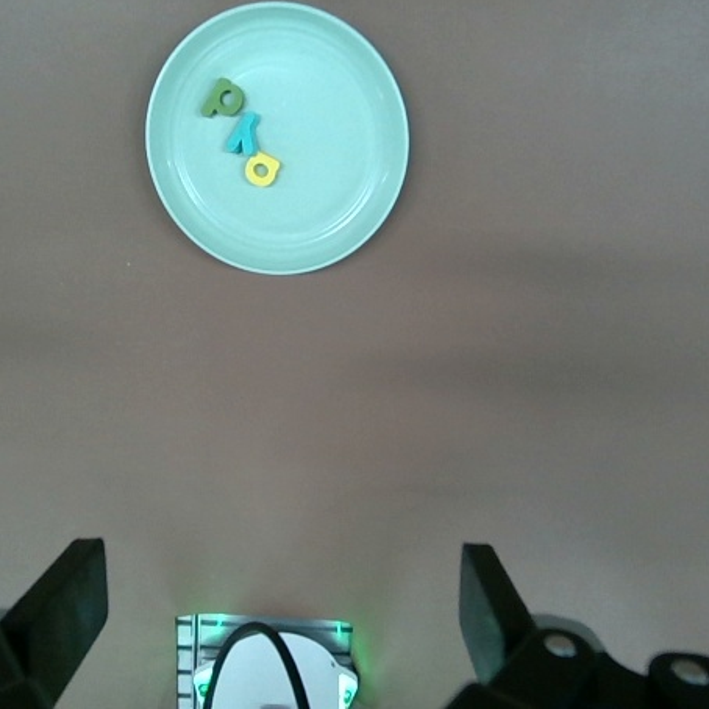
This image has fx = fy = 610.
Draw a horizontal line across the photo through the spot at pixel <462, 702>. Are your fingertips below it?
no
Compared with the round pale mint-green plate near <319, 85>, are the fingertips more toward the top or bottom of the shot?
bottom
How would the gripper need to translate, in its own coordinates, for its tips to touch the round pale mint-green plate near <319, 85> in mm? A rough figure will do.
7 mm right; 216 mm up; 323 mm forward
